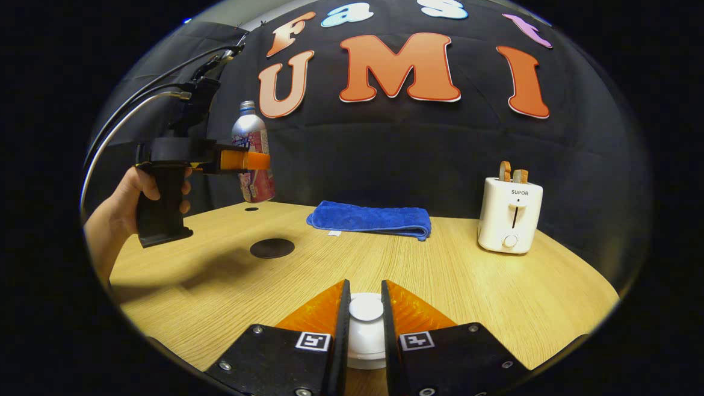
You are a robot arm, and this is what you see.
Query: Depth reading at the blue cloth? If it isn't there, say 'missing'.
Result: 0.501 m
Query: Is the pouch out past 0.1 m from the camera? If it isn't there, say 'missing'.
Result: missing
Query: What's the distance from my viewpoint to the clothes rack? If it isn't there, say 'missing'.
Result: missing
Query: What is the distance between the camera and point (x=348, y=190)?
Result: 0.646 m
